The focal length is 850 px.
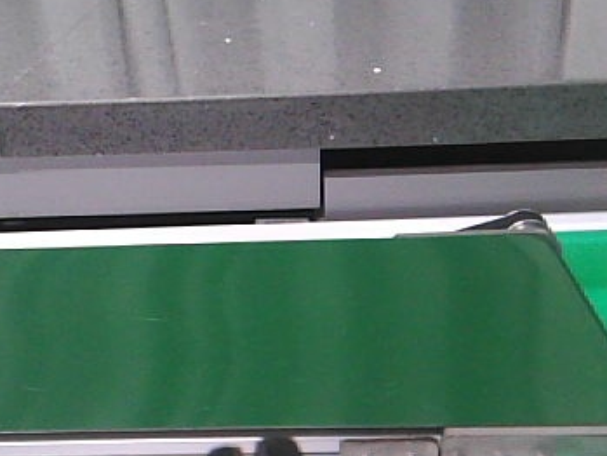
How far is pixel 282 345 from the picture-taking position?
13.61 inches

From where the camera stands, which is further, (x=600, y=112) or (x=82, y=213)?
(x=82, y=213)

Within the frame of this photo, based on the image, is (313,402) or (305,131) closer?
(313,402)

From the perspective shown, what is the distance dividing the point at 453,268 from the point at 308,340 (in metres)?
0.089

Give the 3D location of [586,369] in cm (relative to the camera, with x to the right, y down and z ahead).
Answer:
(10.5, 5.3, 32.7)

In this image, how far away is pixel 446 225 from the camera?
61.6 centimetres

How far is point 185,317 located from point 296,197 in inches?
10.57

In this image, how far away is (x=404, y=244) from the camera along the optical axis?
425 mm

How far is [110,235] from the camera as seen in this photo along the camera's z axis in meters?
0.617

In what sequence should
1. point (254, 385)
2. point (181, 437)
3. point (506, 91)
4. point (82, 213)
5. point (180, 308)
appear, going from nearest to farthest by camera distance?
point (181, 437), point (254, 385), point (180, 308), point (506, 91), point (82, 213)

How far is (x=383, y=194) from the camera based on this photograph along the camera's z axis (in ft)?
2.050

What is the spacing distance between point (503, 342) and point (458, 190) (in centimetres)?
29.0

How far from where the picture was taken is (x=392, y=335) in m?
0.352

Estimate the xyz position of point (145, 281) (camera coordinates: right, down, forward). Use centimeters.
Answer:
(-7.4, 2.5, 39.8)

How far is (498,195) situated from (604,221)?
7.2 cm

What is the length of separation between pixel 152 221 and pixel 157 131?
3.06 inches

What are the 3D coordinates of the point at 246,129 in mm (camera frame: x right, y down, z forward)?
(-39, -67, 588)

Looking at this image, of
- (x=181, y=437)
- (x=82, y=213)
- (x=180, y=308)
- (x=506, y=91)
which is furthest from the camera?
(x=82, y=213)

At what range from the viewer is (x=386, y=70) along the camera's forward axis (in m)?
0.627

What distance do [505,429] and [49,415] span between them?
16.2 centimetres

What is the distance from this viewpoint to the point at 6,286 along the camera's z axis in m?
0.395

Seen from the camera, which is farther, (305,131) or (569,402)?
(305,131)

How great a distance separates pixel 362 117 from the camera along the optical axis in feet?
1.919
